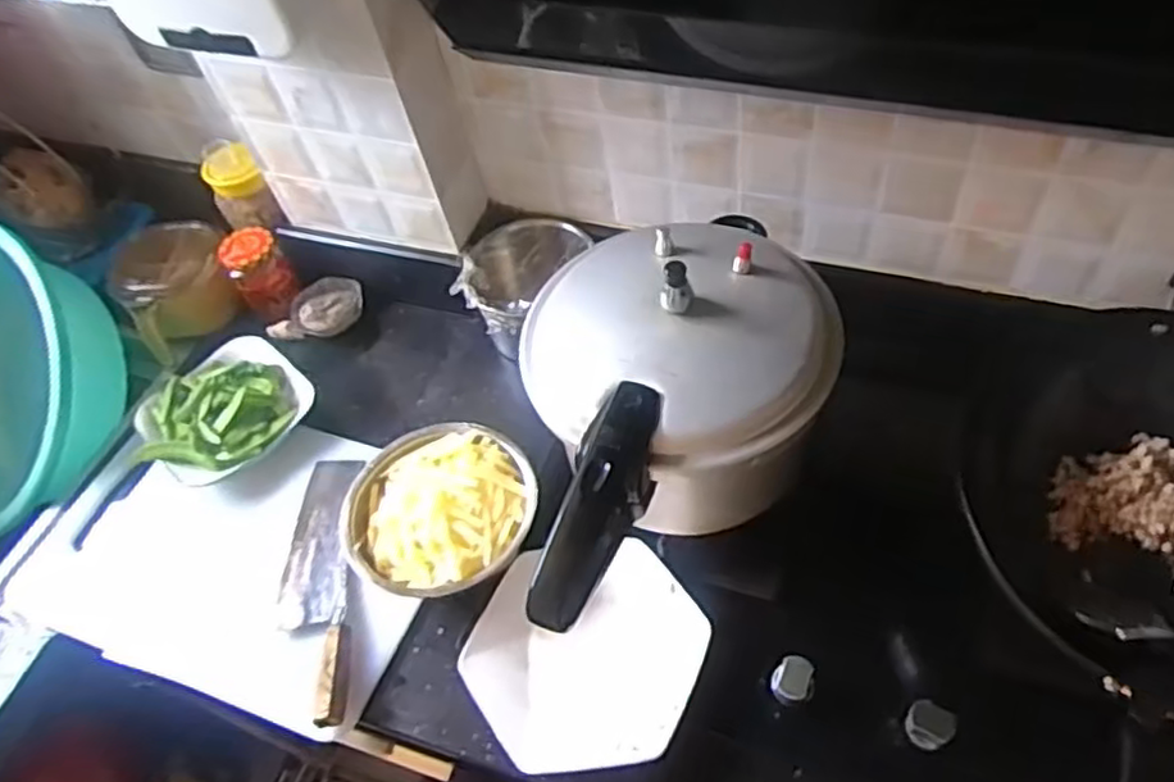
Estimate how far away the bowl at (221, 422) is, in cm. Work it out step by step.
Edges: (142, 460), (294, 366)
Physical size across the view ≈ 20.9 cm
Size in pixels = sqrt((294 - 142)^2 + (460 - 366)^2) = 179 px
Focal length ≈ 810 px
Depth = focal length * physical size / size in pixels = 810 * 20.9 / 179 = 94.6 cm
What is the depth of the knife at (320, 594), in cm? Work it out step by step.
Edges: (336, 460), (318, 728)
Physical size across the view ≈ 27.4 cm
Size in pixels = sqrt((336 - 318)^2 + (728 - 460)^2) = 269 px
Depth = focal length * physical size / size in pixels = 810 * 27.4 / 269 = 82.5 cm
